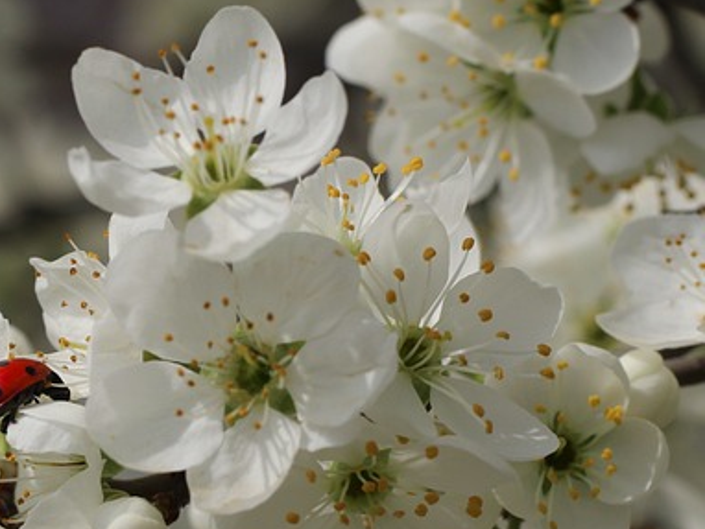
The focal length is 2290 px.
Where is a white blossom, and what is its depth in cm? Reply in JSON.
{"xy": [235, 364], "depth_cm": 15.2}
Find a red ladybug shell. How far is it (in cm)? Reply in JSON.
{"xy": [11, 389], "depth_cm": 15.0}
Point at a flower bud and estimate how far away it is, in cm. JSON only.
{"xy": [652, 387], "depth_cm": 15.9}
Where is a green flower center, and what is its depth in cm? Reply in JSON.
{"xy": [253, 376], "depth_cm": 15.2}
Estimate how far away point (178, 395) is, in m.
0.151
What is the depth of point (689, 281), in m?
0.170
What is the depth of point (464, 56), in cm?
18.8
